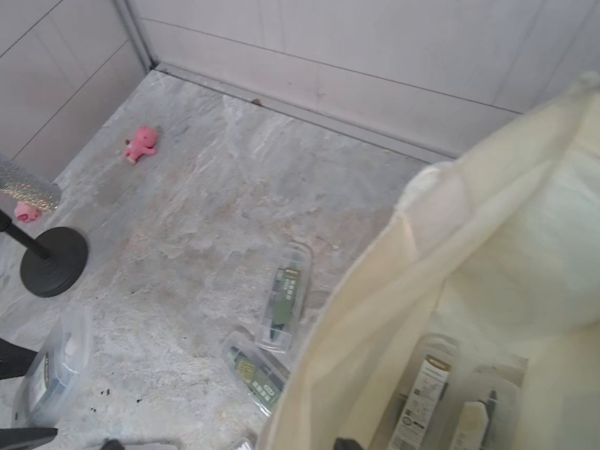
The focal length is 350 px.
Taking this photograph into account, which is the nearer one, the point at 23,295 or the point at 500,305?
the point at 500,305

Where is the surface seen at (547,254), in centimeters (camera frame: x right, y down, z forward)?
(15.8, 2.0, 27.0)

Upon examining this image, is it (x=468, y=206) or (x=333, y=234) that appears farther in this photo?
(x=333, y=234)

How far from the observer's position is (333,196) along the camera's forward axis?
21.41 inches

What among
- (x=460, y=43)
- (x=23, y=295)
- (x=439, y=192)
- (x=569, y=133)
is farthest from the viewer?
(x=23, y=295)

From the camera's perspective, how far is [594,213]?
0.232m

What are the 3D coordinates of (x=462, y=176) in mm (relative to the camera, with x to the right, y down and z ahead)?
(77, -21, 196)

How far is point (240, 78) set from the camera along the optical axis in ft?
2.123

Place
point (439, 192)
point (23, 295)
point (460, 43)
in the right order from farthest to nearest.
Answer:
1. point (23, 295)
2. point (460, 43)
3. point (439, 192)

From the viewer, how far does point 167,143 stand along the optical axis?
0.625 metres

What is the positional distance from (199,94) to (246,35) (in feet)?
0.528

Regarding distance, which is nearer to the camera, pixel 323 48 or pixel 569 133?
pixel 569 133

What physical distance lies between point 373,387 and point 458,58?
0.352 metres

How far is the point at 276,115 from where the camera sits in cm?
63.3

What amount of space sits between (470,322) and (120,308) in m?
0.439

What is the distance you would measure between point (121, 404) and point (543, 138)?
0.477 meters

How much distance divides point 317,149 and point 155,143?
0.294 m

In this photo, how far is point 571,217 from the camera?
243mm

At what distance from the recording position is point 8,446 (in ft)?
0.643

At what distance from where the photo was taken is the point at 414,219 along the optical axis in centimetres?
18.7

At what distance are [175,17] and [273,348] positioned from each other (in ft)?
1.797

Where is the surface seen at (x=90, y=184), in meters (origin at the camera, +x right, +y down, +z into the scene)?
(-0.386, -0.071, 0.591)

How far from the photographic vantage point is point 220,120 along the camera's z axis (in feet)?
2.100
